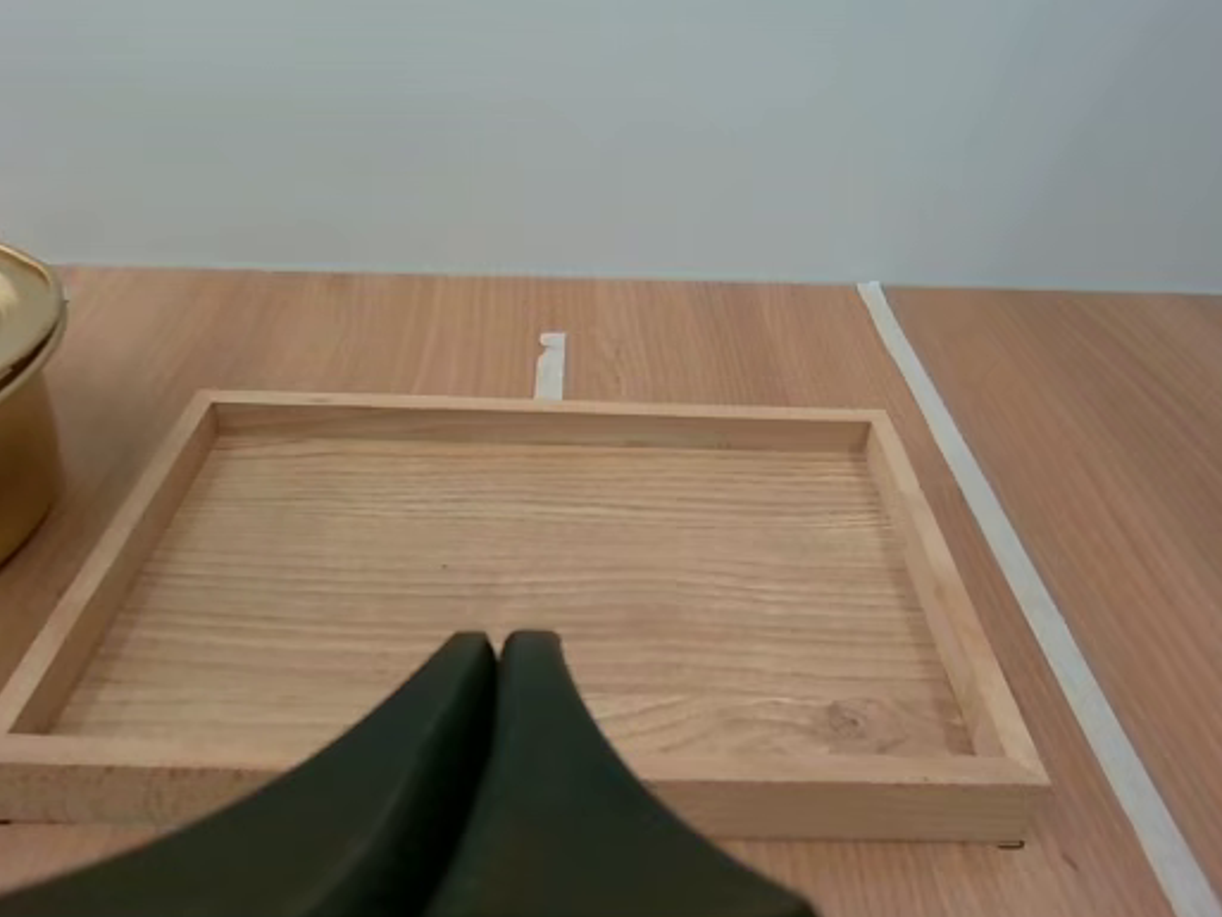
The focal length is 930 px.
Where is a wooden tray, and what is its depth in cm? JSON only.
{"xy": [739, 570], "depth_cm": 29.7}
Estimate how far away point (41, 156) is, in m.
0.44
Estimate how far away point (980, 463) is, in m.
0.36
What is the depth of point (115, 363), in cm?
40.0
